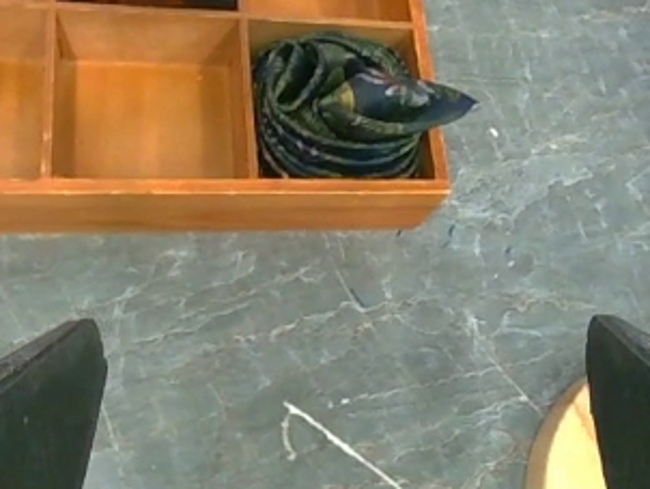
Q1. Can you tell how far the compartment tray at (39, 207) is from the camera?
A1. Depth: 351 mm.

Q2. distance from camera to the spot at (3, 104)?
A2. Close to 392 mm.

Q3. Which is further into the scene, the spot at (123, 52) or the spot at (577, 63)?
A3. That would be the spot at (577, 63).

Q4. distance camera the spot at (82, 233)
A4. Looks like 383 mm.

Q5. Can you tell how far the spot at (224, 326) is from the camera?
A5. About 384 mm.

